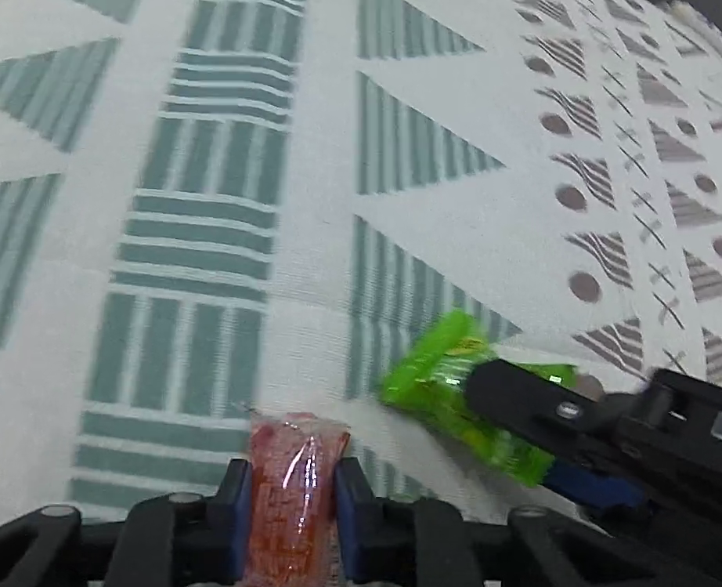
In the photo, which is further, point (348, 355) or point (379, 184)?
point (379, 184)

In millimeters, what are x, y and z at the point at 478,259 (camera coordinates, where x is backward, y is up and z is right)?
(-231, 14, 47)

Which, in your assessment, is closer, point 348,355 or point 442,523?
point 442,523

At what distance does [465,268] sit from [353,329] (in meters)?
0.056

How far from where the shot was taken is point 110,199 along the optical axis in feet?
0.631

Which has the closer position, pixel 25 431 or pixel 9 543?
pixel 9 543

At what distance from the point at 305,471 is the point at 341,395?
0.175 ft

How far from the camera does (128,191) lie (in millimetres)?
196

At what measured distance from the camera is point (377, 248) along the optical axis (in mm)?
217

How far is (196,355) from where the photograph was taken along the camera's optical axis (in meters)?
0.178

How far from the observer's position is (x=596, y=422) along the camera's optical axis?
14.1cm

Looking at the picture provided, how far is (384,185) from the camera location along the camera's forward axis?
232mm

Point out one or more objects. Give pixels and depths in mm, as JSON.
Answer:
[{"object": "orange snack packet", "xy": [295, 516], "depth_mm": 130}, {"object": "green packet", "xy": [458, 399], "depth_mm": 183}]

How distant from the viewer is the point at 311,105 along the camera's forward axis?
0.785 ft

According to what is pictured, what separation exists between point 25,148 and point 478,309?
0.184 meters

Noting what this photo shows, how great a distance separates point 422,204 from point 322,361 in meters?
0.081

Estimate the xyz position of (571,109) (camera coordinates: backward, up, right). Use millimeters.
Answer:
(-298, 102, 118)

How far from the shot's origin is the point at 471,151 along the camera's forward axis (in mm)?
256
